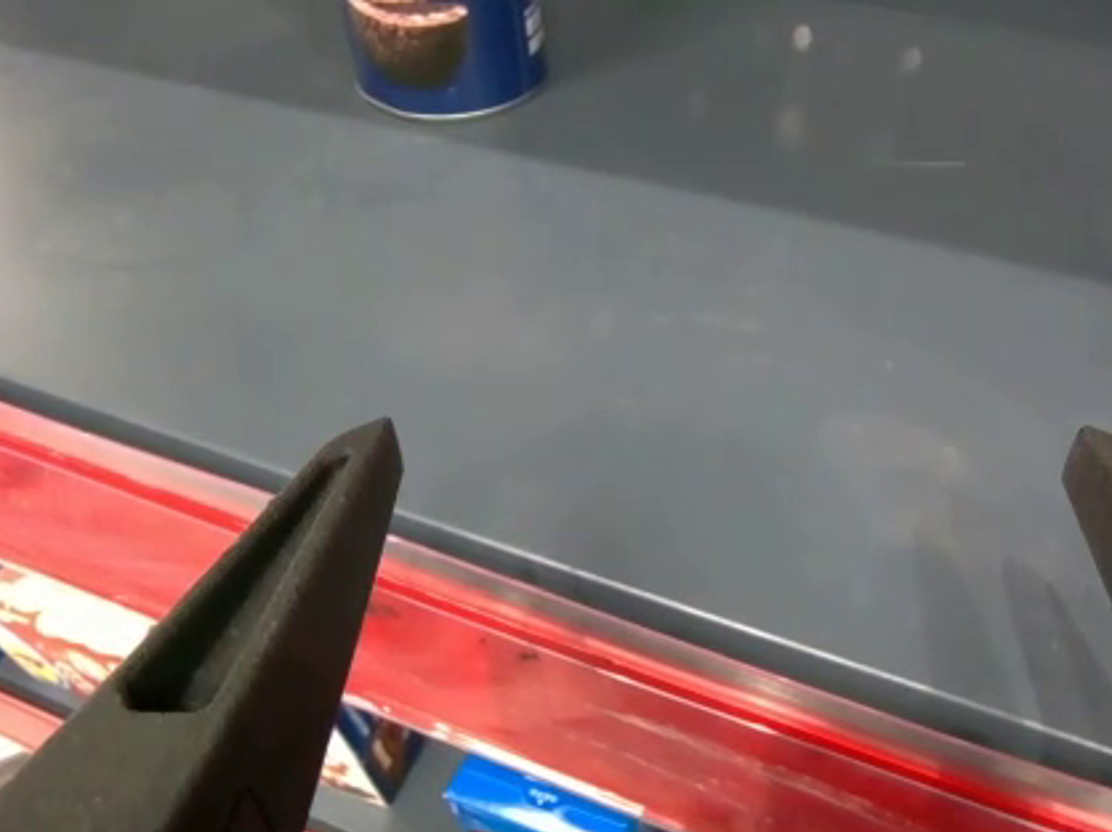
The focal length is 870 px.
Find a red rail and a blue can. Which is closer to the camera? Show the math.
Red rail: at (913, 822), depth ≈ 15.5 cm
Blue can: at (448, 51), depth ≈ 25.5 cm
Depths: 15.5 < 25.5
Closer to the camera: red rail
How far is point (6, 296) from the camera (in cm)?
21.7
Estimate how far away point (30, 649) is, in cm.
55.5
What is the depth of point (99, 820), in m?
0.06
